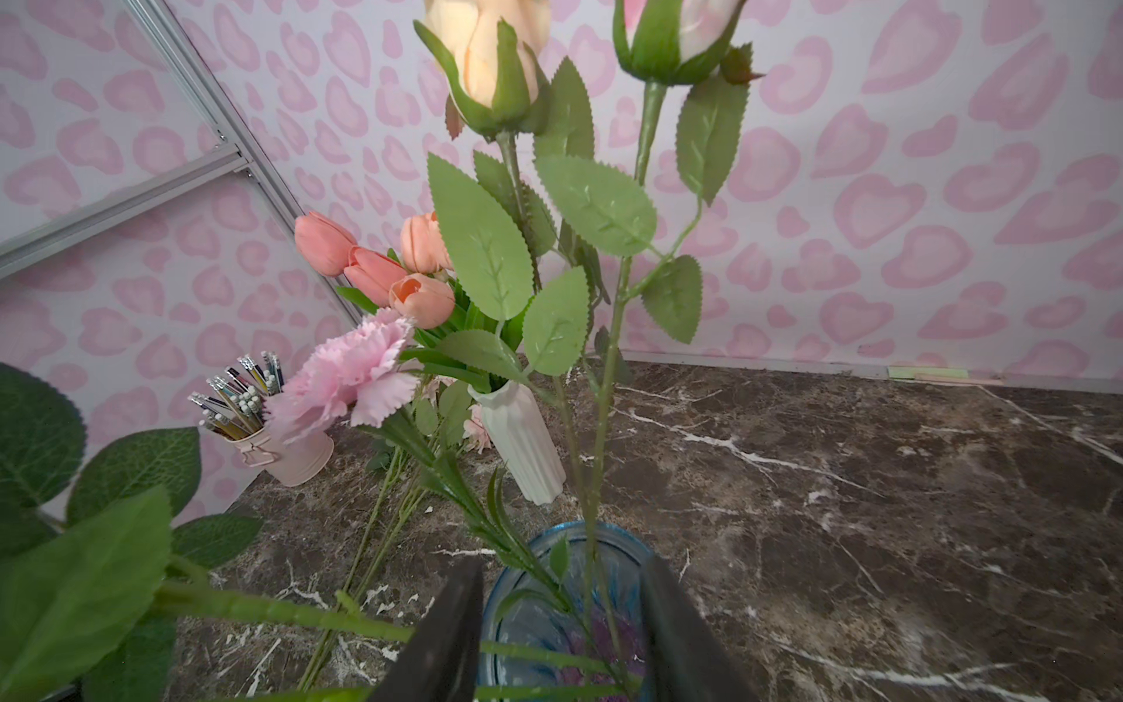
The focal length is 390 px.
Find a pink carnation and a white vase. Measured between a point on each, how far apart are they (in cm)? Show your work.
Pink carnation: at (348, 374), depth: about 15.5 cm
White vase: at (509, 408), depth: about 38.8 cm
Offset in the image plane: about 5.6 cm
Depth offset = 38.8 - 15.5 = 23.3 cm
Straight-line distance = sqrt(offset in the image plane^2 + depth offset^2) = sqrt(5.6^2 + 23.3^2) = 24.0 cm
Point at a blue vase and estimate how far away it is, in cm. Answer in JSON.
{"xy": [524, 627], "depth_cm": 20.3}
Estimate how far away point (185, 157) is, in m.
0.614
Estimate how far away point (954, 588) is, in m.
0.327
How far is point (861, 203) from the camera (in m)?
0.410
